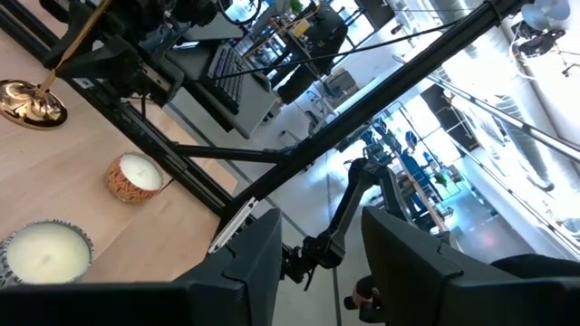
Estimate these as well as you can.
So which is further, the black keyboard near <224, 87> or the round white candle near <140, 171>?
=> The black keyboard
